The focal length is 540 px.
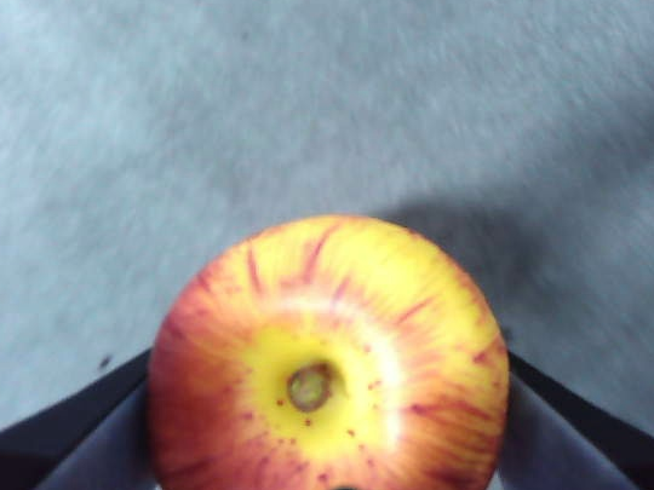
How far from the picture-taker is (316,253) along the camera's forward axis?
9.9 cm

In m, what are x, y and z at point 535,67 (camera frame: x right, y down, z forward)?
(0.057, -0.049, 0.149)

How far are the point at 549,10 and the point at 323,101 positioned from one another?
67 millimetres

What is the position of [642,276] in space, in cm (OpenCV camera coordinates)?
(8.3, 0.8, 14.3)

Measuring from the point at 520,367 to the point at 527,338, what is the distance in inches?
1.07

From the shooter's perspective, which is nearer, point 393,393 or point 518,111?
point 393,393

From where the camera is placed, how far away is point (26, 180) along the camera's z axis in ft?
0.592

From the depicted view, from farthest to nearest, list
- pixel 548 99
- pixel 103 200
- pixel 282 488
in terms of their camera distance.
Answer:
pixel 103 200 > pixel 548 99 > pixel 282 488

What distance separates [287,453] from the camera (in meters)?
0.093

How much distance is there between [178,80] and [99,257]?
6.1cm

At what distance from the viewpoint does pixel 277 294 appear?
0.317ft

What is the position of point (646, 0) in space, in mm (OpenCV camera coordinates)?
(85, -65, 144)

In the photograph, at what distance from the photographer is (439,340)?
0.093m

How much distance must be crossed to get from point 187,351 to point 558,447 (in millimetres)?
72

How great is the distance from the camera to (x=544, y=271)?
0.486ft

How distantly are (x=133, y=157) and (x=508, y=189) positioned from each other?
113mm

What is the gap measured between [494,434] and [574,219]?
0.248ft

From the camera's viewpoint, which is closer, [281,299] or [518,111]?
[281,299]

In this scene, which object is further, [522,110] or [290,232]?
[522,110]

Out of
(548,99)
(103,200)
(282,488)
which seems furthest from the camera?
(103,200)

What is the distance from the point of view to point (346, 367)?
0.094 meters

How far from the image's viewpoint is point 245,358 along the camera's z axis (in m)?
0.096

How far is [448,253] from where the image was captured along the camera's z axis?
0.502 feet
